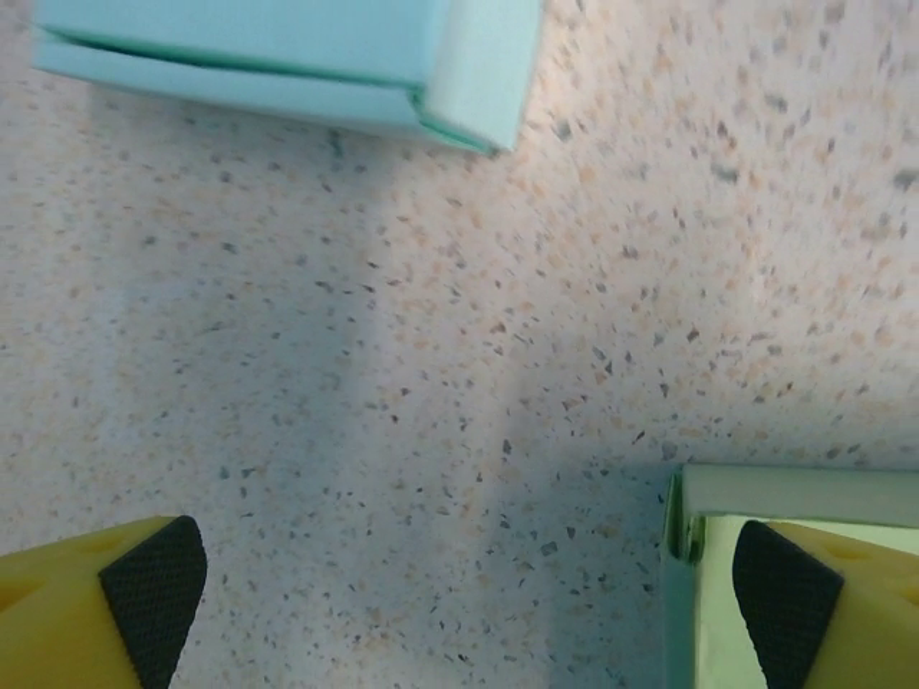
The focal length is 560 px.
Please report the distance between the lens and the finished light blue box at (438, 71).

~3.8 in

Are you pointing at the finished light blue box at (438, 71) closely enough that the miss is under 1 in?

No

